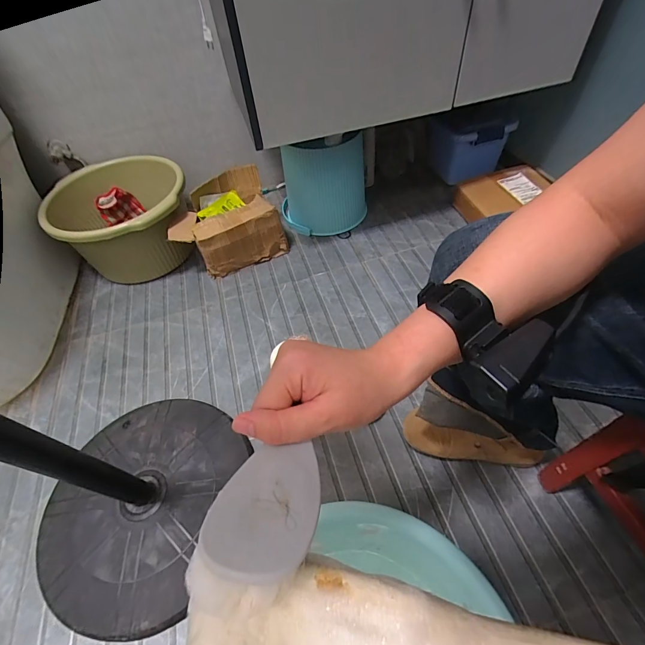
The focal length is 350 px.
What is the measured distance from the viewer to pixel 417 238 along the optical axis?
3.405 ft

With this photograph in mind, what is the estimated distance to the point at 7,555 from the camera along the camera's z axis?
613mm

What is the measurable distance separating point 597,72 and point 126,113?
1237mm

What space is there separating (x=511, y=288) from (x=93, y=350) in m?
0.95

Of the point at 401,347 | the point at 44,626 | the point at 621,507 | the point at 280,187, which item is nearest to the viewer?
the point at 401,347

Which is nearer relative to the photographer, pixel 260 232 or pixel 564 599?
pixel 564 599

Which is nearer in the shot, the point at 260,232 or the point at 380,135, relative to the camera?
the point at 260,232

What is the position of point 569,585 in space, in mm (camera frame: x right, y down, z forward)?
(371, 394, 527)

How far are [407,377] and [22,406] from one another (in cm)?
93.7

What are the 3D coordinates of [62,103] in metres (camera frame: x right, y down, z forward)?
(-0.694, -0.584, 0.937)

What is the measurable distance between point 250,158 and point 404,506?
1068 millimetres

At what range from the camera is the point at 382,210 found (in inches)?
43.74

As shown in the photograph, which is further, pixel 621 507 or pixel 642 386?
pixel 621 507

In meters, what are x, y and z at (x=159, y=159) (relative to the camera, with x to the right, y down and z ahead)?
(-0.458, -0.458, 0.985)

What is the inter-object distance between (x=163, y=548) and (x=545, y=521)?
62.7 centimetres

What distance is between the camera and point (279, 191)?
1247 mm

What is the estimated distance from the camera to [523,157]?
3.896 ft

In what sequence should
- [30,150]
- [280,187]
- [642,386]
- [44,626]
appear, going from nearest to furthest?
[642,386]
[44,626]
[30,150]
[280,187]

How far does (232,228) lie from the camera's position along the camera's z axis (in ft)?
2.96

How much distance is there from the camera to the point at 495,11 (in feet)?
2.43

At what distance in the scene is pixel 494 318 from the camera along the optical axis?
259 mm

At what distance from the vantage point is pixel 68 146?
3.256ft

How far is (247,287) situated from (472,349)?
31.03 inches
